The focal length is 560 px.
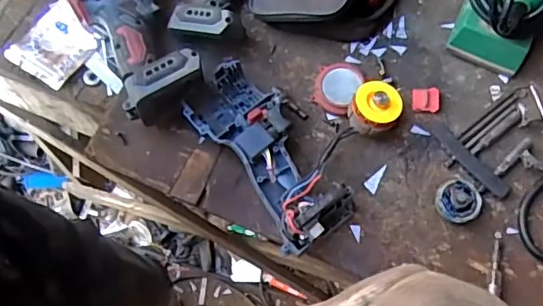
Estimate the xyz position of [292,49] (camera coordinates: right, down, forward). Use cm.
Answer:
(2.2, -10.7, 57.7)

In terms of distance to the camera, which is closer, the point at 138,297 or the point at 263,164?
the point at 263,164

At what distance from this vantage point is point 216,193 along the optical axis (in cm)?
53.5

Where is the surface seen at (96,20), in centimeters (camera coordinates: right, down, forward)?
(-17.0, -12.9, 53.9)

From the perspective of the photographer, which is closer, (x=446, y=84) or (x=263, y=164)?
(x=263, y=164)

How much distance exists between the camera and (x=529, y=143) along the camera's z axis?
0.545 m

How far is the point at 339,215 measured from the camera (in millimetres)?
518

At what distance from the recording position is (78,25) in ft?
1.900

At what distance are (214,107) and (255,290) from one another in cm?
90.2

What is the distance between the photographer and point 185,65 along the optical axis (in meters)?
0.505

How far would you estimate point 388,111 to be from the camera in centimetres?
52.2

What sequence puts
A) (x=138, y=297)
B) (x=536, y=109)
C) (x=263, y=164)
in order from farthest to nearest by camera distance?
(x=138, y=297), (x=536, y=109), (x=263, y=164)

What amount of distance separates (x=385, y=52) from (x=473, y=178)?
6.15 inches

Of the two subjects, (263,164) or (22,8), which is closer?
(263,164)

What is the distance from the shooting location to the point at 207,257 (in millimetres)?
1375

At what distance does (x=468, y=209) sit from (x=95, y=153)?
1.183 feet

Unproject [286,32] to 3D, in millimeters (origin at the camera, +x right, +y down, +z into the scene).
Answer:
(16, -125, 578)

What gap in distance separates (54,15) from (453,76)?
41.9 cm

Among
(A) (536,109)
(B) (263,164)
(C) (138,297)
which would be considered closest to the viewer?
(B) (263,164)

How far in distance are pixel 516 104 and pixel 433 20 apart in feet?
0.406

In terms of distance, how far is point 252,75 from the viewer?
573 millimetres

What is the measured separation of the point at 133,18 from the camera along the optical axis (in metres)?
0.535

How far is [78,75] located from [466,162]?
398 millimetres
